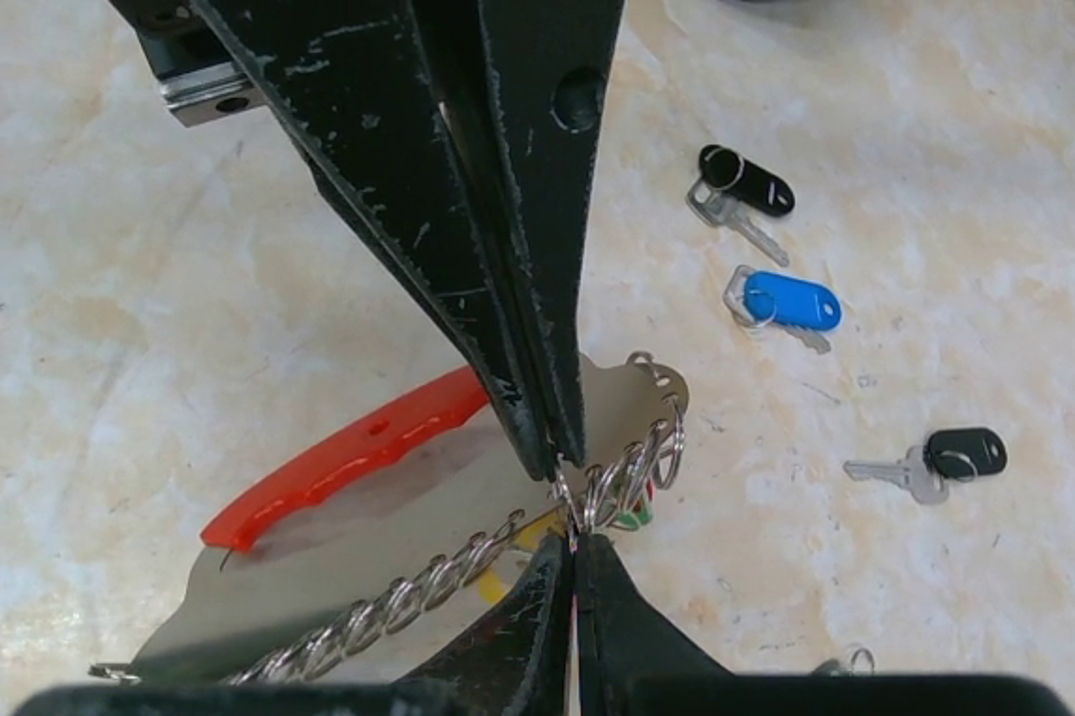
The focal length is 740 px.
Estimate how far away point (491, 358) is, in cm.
12.4
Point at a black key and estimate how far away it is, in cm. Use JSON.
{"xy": [726, 171], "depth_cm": 31.3}
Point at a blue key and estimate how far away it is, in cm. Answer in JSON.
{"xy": [777, 299], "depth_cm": 30.5}
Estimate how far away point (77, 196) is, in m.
0.226
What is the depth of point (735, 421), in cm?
29.0
